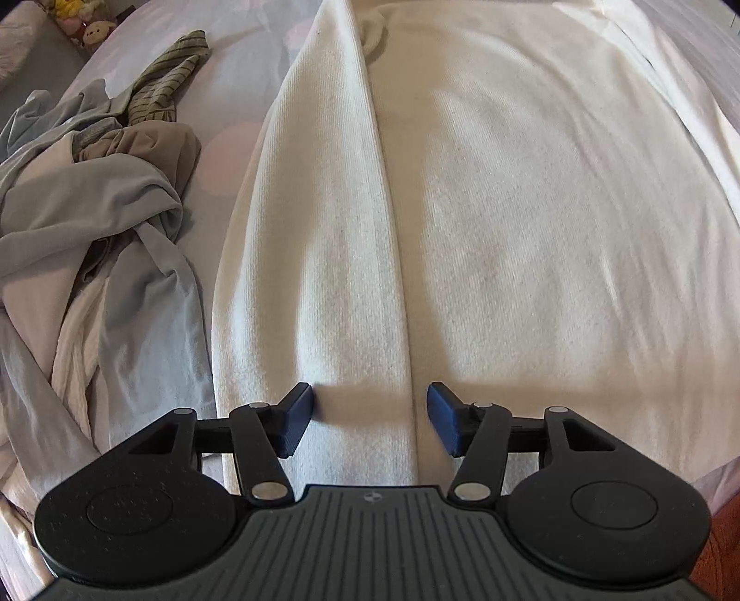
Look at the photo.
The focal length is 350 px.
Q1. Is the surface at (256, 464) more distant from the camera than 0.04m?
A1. yep

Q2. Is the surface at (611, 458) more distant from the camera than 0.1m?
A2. nope

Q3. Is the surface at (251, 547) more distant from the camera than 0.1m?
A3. nope

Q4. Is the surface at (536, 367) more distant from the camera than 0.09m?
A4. yep

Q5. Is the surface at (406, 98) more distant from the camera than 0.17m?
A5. yep

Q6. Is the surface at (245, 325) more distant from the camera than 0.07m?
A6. yep

